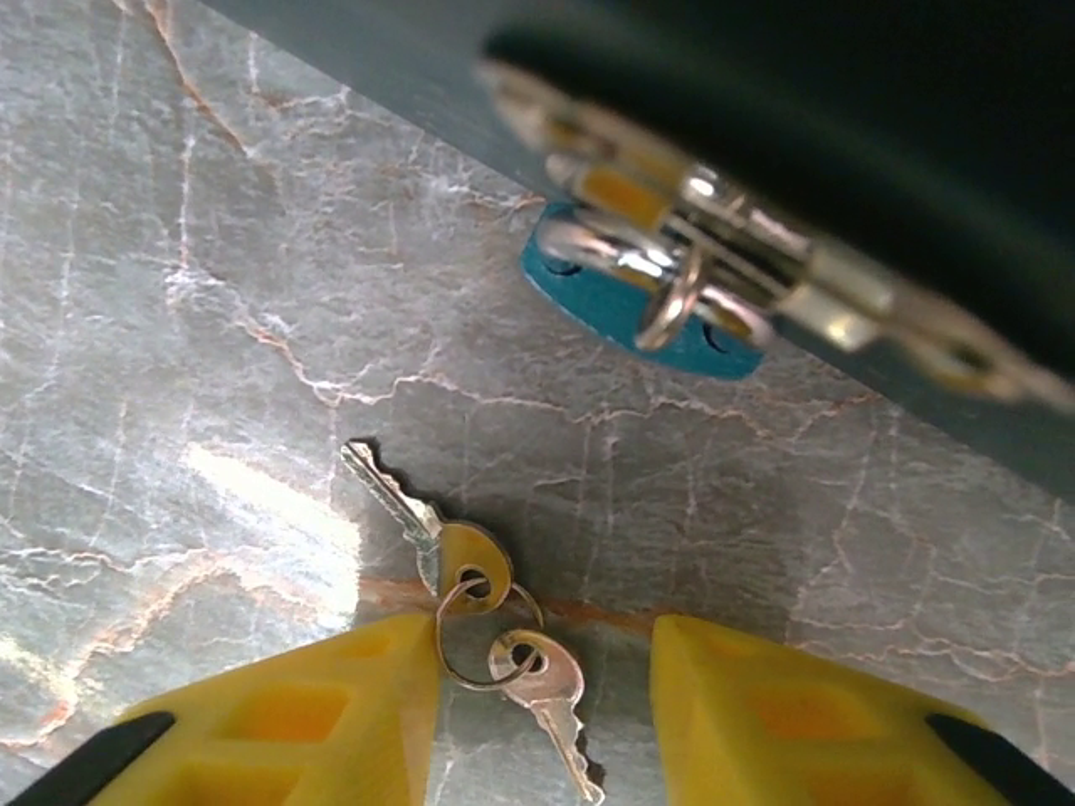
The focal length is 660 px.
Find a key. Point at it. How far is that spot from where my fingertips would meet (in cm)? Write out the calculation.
Where the fingertips would meet: at (546, 644), depth ≈ 9.3 cm
Key: at (457, 549), depth ≈ 9.1 cm
Forward = object depth - fingertip depth = 9.1 - 9.3 = -0.2 cm
Right of the fingertips ≈ -1.2 cm
Down from the fingertips ≈ -1.4 cm
Distance = √(forward² + right² + down²) = √((-0.2)² + (-1.2)² + (-1.4)²) = 1.9 cm
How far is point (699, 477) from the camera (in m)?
0.09
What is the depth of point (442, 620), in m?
0.09
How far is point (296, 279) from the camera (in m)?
0.09
